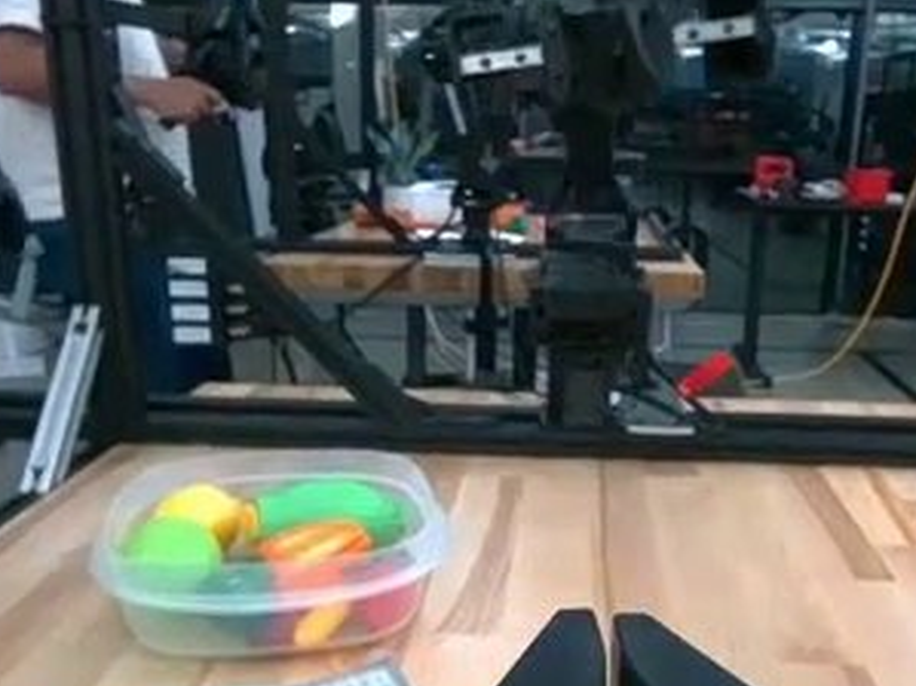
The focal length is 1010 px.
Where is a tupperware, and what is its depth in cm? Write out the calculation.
Position in the image: (222, 620)
Edge pixels: (93, 554), (442, 554)
Apparent size = 442 - 93 = 349 px
Physical size: about 16.0 cm
Depth = focal length * physical size / apparent size = 1010 * 16.0 / 349 = 46.3 cm
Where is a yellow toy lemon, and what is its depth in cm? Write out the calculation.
Position in the image: (194, 503)
Edge pixels: (169, 494), (253, 532)
Apparent size = sqrt((253 - 169)^2 + (532 - 494)^2) = 92 px
Physical size: about 4.6 cm
Depth = focal length * physical size / apparent size = 1010 * 4.6 / 92 = 50.5 cm
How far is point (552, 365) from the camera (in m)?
0.753
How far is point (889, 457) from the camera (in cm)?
75.5
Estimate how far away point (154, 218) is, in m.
0.723
